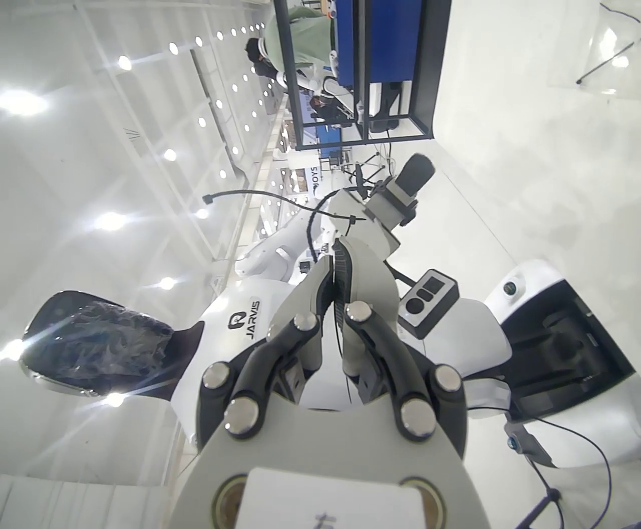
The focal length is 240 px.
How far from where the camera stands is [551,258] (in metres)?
0.324

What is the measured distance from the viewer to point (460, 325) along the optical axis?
486 mm

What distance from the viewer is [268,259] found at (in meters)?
0.602

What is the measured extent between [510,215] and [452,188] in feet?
5.251

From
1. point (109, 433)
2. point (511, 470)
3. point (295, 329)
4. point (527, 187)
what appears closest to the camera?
point (295, 329)

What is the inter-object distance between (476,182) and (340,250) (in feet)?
1.586

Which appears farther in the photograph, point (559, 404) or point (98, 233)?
point (98, 233)

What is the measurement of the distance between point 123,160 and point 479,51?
447.9cm

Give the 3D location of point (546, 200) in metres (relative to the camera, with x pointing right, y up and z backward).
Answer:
(0.306, 0.069, -0.323)

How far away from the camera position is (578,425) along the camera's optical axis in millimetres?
566

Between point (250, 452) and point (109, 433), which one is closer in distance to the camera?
point (250, 452)

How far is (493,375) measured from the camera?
48.7 centimetres

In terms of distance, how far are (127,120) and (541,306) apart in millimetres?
5023

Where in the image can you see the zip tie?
[352,219]

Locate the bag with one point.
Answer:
[600,64]

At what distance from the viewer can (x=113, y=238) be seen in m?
3.124

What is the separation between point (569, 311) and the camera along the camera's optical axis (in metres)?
0.703

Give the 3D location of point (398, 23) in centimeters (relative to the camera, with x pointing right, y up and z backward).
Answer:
(36.1, 115.4, -115.9)

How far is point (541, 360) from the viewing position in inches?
28.83
